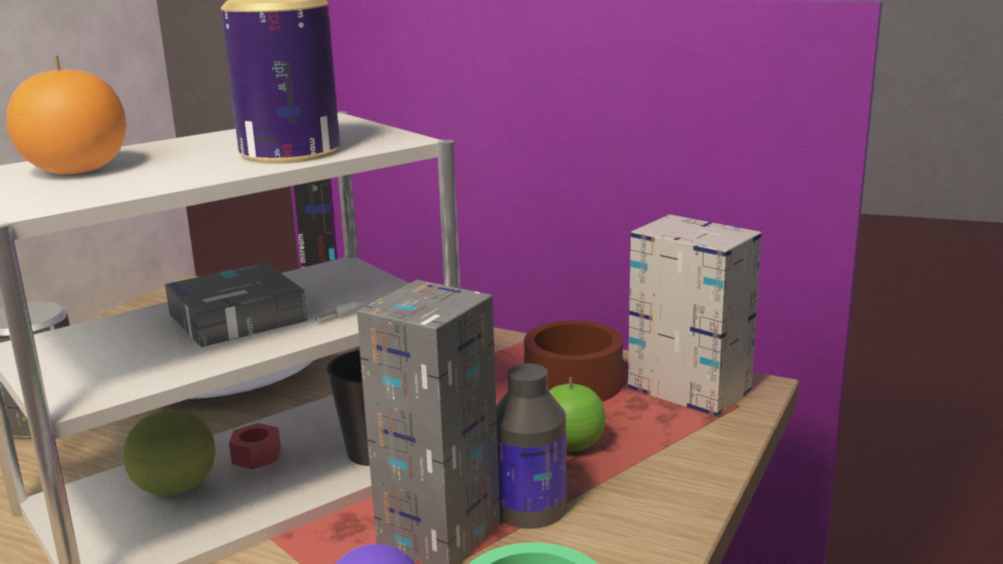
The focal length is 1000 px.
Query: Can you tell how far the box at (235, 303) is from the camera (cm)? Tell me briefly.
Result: About 75.3 centimetres from the camera.
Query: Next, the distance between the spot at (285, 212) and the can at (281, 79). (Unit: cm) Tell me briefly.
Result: approx 375.1 centimetres
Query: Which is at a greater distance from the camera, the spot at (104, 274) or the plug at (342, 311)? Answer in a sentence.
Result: The farther one is the spot at (104, 274).
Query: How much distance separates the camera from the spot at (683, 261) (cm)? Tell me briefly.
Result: Roughly 89.8 centimetres.
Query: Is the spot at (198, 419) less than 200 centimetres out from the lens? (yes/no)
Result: Yes.
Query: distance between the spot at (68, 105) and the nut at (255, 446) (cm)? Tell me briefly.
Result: Somewhere around 31.7 centimetres.
